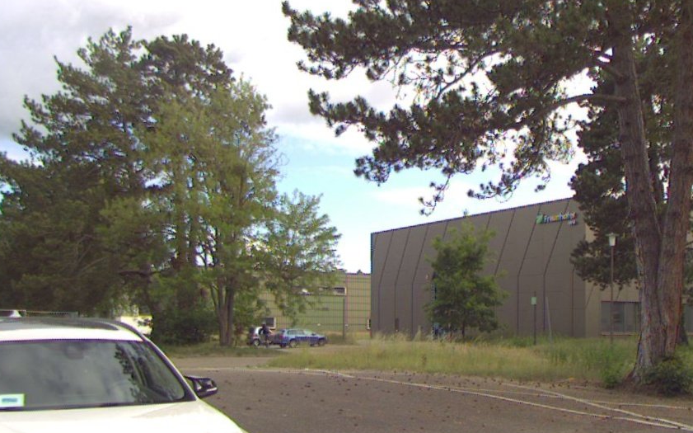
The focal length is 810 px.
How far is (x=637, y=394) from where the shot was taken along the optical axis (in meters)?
14.7

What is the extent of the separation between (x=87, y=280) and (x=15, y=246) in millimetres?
4820

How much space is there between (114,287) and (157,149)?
15.8 meters

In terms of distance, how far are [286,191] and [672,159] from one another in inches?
1135

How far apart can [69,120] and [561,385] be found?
40.5m

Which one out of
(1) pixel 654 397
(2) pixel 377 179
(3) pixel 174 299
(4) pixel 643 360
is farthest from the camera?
(3) pixel 174 299

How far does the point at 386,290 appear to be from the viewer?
75.3 meters

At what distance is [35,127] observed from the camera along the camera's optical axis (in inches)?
1918

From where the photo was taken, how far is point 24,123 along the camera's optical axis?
1907 inches

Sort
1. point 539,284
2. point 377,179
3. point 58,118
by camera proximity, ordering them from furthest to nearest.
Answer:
point 539,284
point 58,118
point 377,179

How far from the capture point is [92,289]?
2123 inches

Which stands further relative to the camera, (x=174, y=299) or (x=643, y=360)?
(x=174, y=299)

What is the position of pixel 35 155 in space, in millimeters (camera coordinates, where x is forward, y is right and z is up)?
(48824, -18314, 3383)

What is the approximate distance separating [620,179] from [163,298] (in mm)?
33699

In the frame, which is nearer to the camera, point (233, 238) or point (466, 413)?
point (466, 413)

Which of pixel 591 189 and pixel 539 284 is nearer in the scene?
pixel 591 189

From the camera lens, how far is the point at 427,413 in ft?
38.3

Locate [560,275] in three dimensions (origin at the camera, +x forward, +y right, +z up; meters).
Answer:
(56.17, 14.93, -3.92)

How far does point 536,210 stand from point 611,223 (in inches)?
705

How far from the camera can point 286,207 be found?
145 ft

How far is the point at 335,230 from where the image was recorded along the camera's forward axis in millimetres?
43884

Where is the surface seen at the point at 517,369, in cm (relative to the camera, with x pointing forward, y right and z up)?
(1910, 411, -351)

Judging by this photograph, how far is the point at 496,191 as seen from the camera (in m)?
21.6
